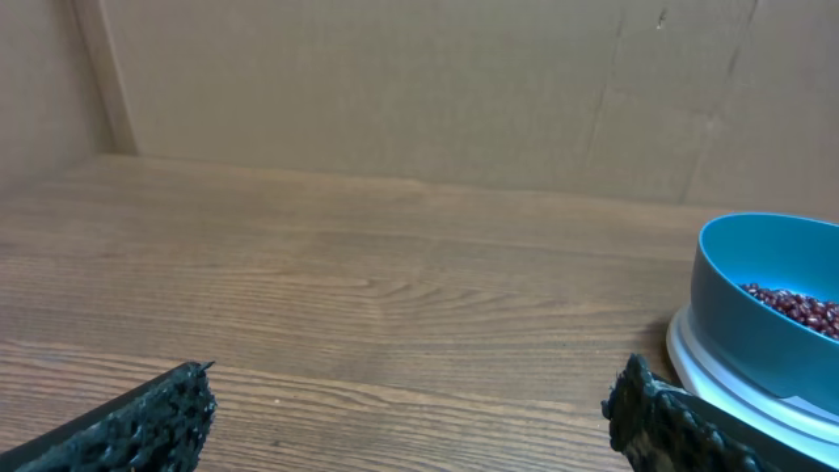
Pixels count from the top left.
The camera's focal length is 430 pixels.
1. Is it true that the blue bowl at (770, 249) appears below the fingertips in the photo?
No.
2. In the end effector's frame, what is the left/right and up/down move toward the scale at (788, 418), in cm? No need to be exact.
It's 22 centimeters to the right and 14 centimeters down in the gripper's frame.
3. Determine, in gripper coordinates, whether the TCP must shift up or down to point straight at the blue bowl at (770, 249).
Move down.
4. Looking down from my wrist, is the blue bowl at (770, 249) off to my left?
No
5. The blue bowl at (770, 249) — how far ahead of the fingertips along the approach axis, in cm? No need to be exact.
I'd say 23 centimeters.
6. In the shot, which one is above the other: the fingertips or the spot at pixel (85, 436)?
The fingertips appear above the spot at pixel (85, 436) in the shot.
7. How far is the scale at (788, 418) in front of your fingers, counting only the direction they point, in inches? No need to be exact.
Approx. 4 inches.
